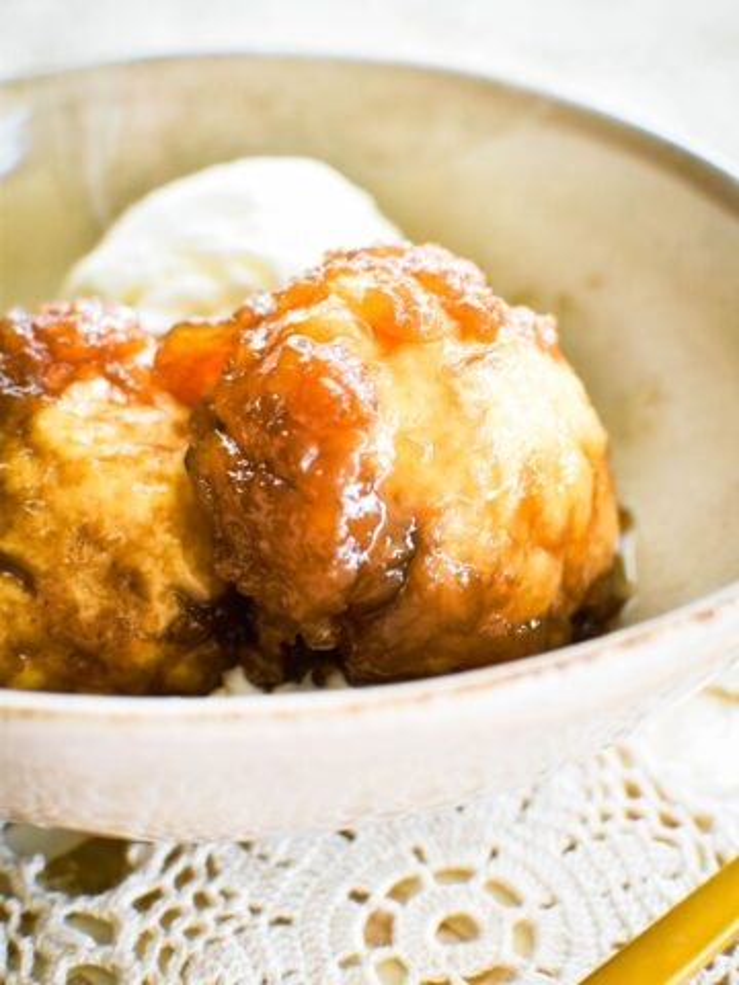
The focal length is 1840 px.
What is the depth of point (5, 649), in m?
0.228
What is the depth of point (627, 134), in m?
0.285
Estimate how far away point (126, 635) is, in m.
0.230
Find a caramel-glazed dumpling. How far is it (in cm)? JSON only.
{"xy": [401, 470], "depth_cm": 22.1}
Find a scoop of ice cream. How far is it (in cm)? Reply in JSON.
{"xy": [226, 237], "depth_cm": 29.2}
